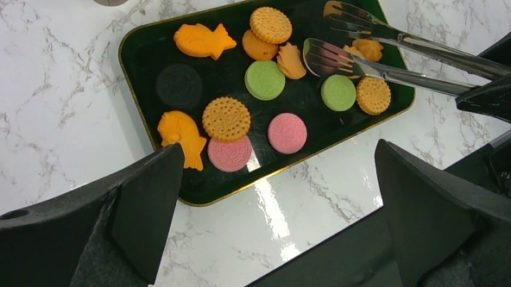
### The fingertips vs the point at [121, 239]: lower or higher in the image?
Higher

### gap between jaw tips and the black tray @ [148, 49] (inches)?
Around 9.5 in

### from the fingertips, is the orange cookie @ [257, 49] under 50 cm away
Yes

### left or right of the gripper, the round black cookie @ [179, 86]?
Left

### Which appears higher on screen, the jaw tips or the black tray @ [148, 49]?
The black tray @ [148, 49]

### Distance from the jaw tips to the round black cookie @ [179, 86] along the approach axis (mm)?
Around 146 mm

